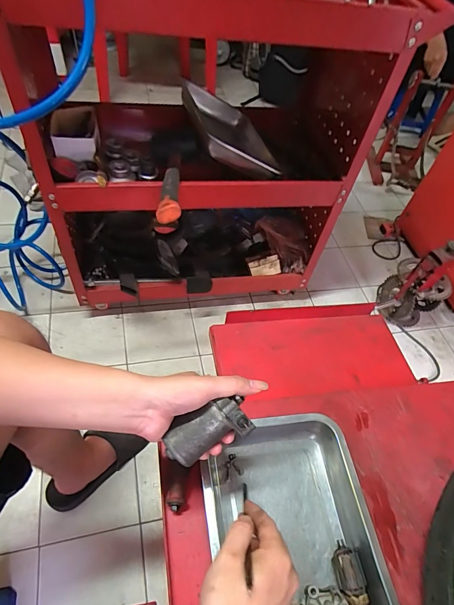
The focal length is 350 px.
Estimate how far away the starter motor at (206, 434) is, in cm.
37.9
